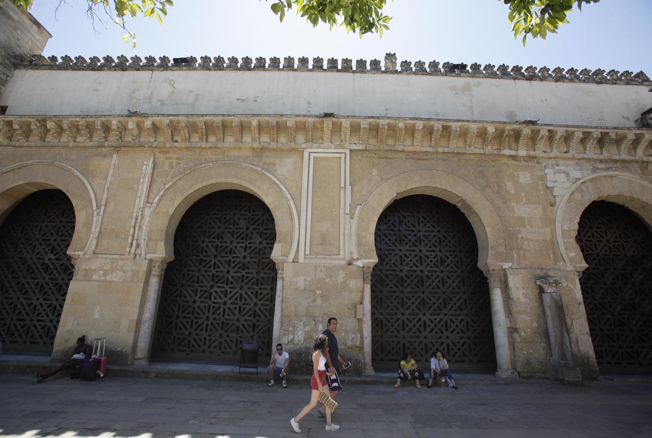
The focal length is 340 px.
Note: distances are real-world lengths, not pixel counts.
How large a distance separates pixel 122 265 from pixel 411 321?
19.6ft

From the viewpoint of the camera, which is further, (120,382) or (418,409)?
(120,382)

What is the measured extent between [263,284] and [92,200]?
4047 millimetres

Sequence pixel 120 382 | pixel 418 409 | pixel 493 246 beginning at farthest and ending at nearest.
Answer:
pixel 493 246, pixel 120 382, pixel 418 409

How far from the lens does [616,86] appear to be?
28.2 ft

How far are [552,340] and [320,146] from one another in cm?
585

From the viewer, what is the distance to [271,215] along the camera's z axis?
25.4 feet

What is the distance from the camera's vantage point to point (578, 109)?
27.1 feet

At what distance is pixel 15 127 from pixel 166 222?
14.2ft

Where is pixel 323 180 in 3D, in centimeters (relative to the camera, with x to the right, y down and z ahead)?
(-5, -81, 717)

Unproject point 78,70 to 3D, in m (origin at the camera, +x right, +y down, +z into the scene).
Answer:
(-6.42, -3.84, 8.71)

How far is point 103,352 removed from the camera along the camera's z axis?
618 centimetres

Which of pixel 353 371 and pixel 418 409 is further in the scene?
pixel 353 371

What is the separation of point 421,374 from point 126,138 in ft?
25.6

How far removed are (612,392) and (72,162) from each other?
37.1 ft

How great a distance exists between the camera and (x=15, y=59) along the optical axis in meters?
8.73

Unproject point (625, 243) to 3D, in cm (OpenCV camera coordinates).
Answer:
(690, 56, 772)

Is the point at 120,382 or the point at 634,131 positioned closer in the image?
the point at 120,382

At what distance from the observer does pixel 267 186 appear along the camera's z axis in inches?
282

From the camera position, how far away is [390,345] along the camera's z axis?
6891 mm

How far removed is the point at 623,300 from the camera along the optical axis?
7383mm

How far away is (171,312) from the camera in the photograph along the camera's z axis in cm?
714

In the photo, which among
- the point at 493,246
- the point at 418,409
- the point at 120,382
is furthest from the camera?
the point at 493,246
